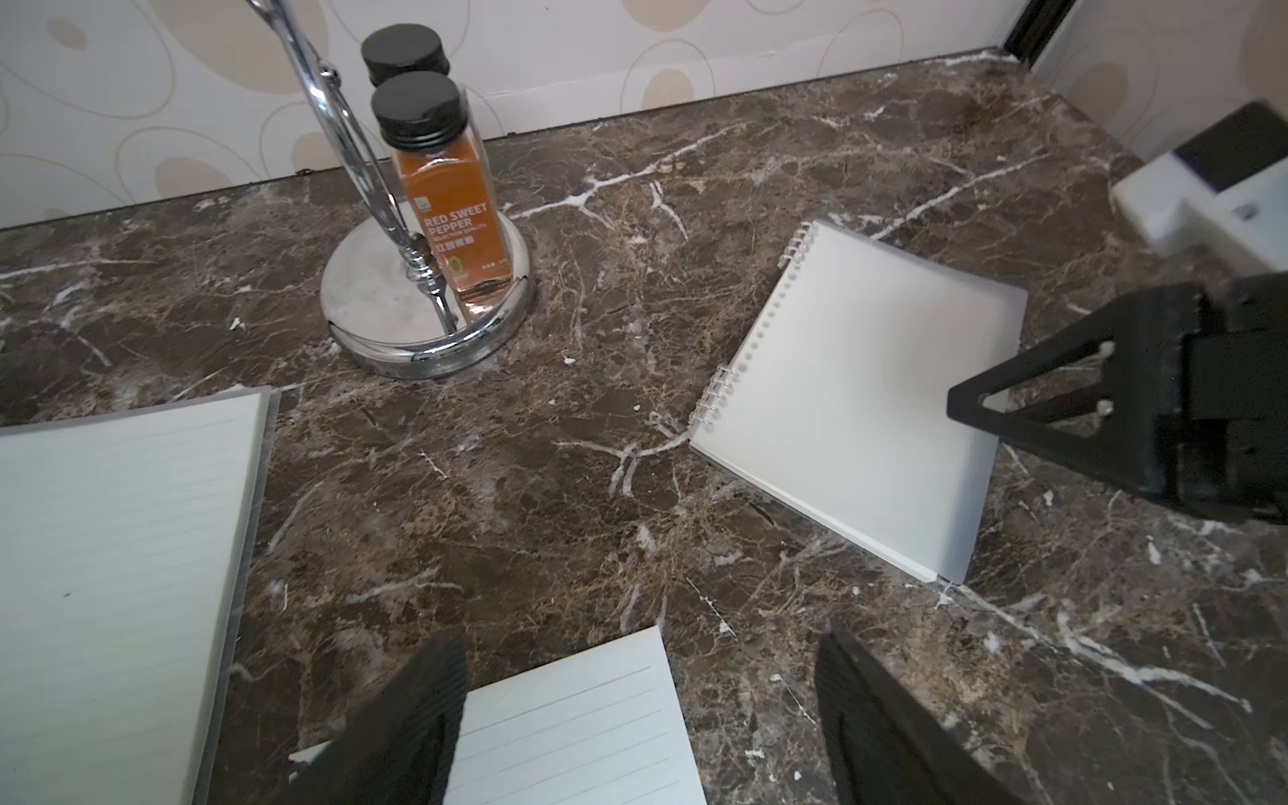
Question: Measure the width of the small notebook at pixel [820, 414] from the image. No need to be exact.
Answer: 166 mm

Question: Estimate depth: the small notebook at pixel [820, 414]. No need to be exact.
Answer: 284 mm

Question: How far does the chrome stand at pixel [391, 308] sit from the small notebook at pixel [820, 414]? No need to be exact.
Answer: 284 mm

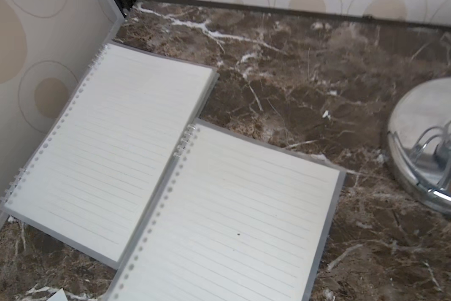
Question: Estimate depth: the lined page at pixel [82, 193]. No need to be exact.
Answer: 338 mm

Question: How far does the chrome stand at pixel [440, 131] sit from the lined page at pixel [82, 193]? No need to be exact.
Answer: 400 mm

